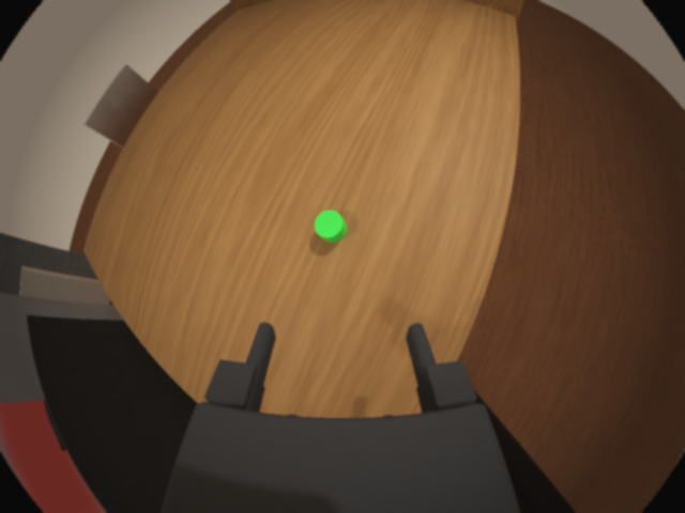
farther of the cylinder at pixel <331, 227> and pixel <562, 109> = Pixel <562, 109>
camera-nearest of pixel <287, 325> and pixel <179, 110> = Pixel <287, 325>
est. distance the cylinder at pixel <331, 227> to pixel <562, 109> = 201.3 centimetres
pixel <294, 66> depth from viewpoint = 31.7 centimetres
